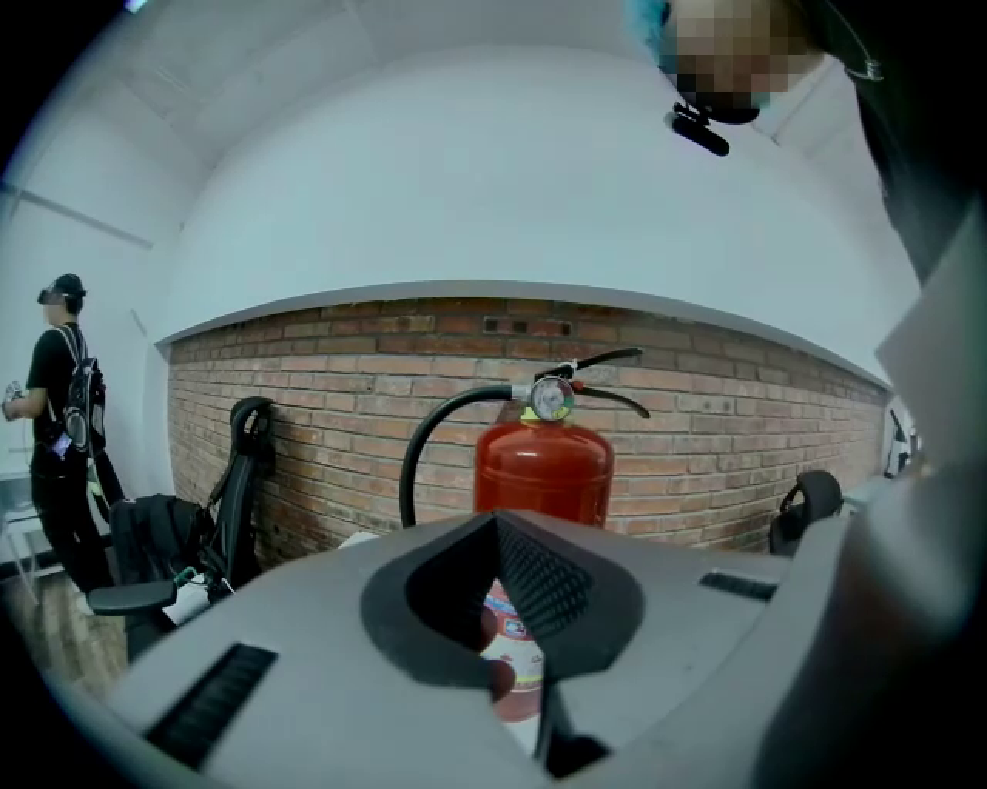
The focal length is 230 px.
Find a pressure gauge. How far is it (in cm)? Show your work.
Location: (552, 398)
Endpoints: (552, 376), (552, 421)
Size in the image = 421 - 376 = 45 px
Real size: about 3.7 cm
Depth = focal length * real size / size in the image = 230 * 3.7 / 45 = 18.9 cm
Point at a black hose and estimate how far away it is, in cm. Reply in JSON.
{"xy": [488, 393], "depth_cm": 21.2}
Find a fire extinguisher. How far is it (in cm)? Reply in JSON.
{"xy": [546, 464], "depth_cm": 16.3}
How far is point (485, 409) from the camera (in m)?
0.59
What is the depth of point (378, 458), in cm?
61.6
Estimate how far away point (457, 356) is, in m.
0.60
